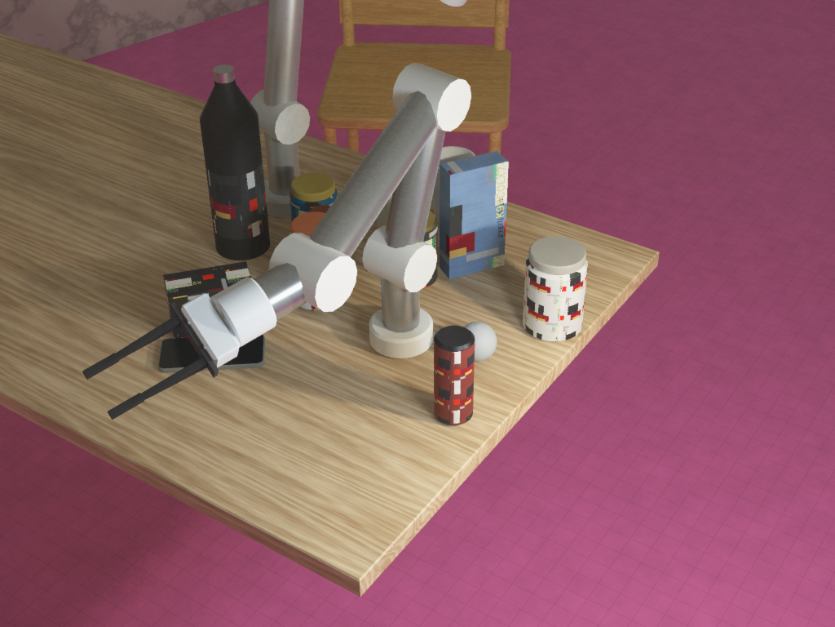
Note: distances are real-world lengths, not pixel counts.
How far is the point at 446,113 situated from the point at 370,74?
1411 mm

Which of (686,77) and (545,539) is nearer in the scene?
(545,539)

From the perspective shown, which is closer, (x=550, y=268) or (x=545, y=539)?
(x=550, y=268)

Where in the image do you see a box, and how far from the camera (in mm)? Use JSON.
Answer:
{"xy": [472, 214], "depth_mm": 1848}

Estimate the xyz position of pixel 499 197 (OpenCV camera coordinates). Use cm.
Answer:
(12.4, -17.6, 185.2)

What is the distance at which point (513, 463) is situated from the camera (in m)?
2.52

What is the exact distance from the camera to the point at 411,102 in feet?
5.13

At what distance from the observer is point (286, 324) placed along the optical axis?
1.81 meters

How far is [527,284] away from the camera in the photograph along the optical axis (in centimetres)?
174.3

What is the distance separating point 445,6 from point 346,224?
1.70 m

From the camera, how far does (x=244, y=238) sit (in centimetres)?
192.6

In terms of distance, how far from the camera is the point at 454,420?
1620mm

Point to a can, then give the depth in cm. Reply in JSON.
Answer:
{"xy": [453, 375], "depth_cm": 157.3}

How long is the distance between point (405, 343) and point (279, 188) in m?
0.45

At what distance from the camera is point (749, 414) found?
2.64 meters

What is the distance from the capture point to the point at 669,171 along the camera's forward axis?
3.47m

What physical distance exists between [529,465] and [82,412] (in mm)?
1113

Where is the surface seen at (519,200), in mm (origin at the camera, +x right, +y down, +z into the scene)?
(281, -311, 3353)

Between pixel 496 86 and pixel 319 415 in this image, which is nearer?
pixel 319 415
